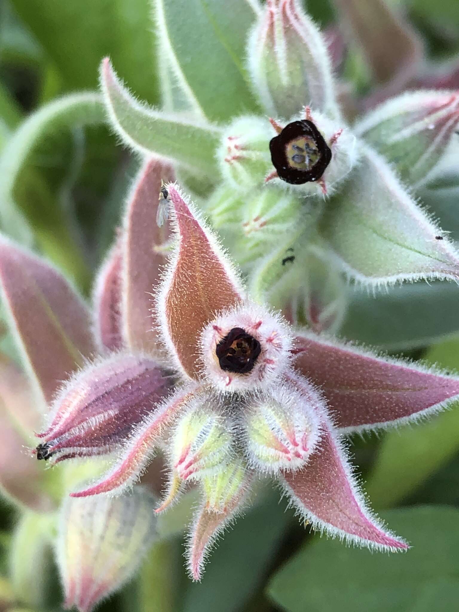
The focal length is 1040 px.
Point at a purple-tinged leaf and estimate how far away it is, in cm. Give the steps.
Position in the image: (142, 254)
Endpoints: (134, 348), (151, 159)
Apparent size = √((151 - 134)² + (348 - 159)²) = 190 px
Real size ≈ 1.2 cm
Depth = focal length × real size / apparent size = 1040 × 1.2 / 190 = 6.6 cm
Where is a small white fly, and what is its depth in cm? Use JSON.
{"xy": [163, 207], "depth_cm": 6.1}
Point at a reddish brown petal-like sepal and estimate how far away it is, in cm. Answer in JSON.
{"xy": [193, 285], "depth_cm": 5.4}
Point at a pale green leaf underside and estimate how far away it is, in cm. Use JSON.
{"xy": [158, 129], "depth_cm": 6.3}
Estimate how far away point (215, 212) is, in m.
0.063
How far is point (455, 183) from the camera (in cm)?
6.9
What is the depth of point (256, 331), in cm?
5.2
